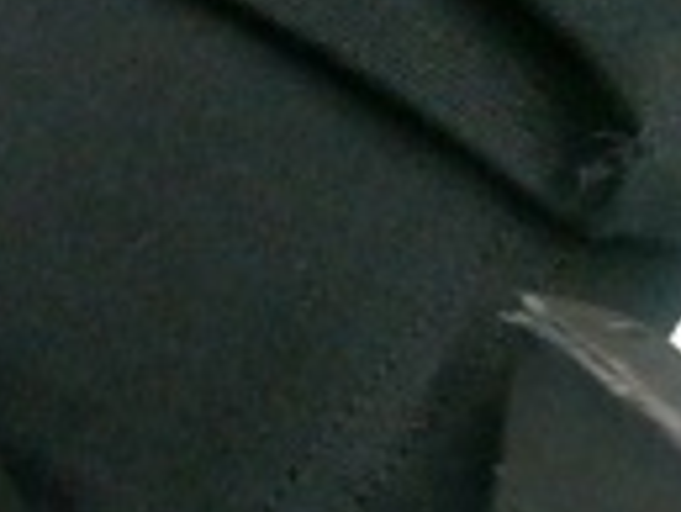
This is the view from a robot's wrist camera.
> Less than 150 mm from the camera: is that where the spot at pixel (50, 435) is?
yes
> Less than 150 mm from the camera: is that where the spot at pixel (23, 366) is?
yes
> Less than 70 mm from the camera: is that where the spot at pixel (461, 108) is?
no
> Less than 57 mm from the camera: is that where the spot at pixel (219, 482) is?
no
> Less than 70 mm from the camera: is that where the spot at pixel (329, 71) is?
no
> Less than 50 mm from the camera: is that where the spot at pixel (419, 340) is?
no
